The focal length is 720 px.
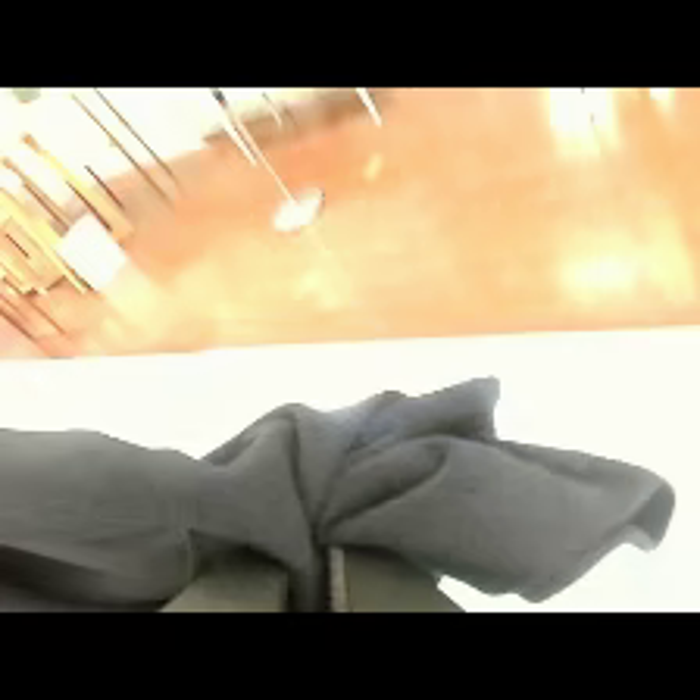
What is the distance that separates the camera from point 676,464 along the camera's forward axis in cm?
58.0

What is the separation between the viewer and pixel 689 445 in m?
0.585
